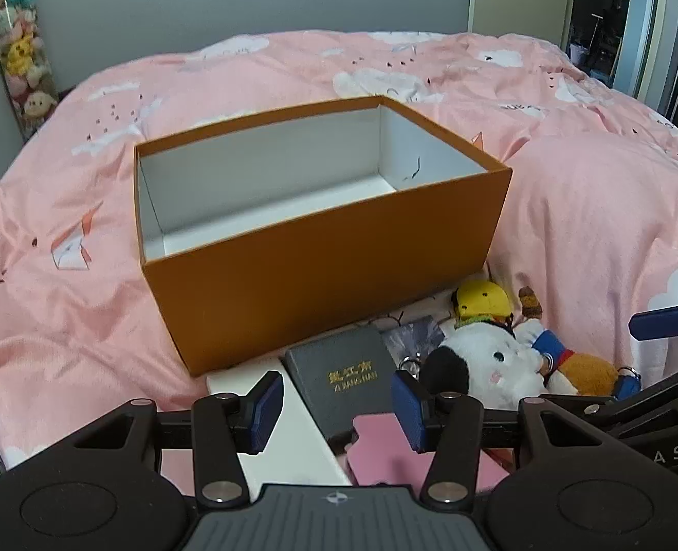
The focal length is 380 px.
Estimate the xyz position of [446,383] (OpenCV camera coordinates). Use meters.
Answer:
(0.064, 0.063, 0.215)

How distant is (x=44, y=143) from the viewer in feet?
2.07

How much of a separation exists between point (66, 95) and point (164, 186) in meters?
1.99

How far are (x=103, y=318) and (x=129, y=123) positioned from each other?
21.77 inches

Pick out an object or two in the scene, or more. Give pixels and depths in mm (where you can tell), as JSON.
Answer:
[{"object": "blue shirt", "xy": [552, 348], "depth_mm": 254}, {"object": "white flat board", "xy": [253, 382]}, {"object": "black book", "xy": [345, 382], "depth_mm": 266}, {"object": "white dog plush", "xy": [489, 361], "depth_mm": 214}, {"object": "yellow toy", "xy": [481, 300], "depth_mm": 342}, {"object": "open orange box", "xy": [325, 274], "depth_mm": 277}]

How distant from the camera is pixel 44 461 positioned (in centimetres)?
5.2

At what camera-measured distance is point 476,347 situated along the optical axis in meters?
0.22

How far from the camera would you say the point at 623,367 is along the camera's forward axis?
231 millimetres

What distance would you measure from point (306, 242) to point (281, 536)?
0.21 meters

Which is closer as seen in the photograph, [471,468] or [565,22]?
[471,468]

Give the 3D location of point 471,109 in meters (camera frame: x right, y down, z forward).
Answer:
(0.196, -0.246, 0.507)

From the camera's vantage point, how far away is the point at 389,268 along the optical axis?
1.004ft

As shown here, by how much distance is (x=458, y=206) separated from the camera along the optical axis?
0.979 feet

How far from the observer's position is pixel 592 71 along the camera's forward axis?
3111 mm

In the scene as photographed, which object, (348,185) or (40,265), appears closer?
(40,265)

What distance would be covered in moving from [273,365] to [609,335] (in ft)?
0.92

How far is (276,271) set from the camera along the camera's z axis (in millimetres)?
255

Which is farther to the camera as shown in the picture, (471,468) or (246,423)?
(246,423)
